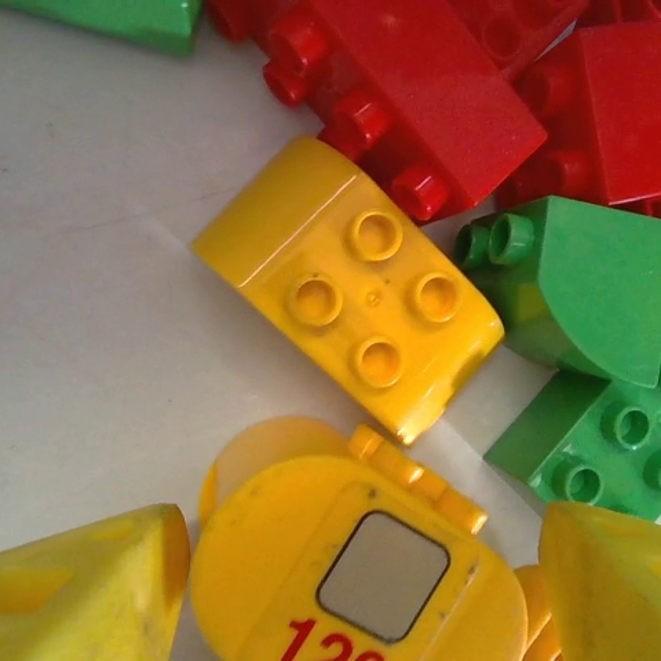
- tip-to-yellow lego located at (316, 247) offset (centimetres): left 0.9 / up 4.3 / forward 2.4
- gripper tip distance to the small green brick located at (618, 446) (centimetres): 5.8
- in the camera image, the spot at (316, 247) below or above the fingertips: above
